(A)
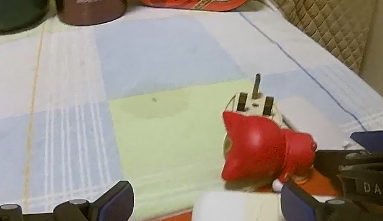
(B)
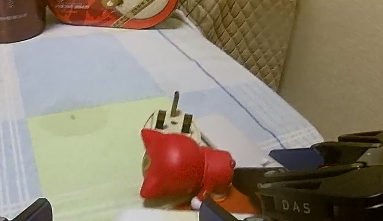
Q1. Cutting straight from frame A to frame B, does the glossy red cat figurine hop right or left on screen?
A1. Left.

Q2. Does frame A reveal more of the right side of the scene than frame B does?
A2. No.

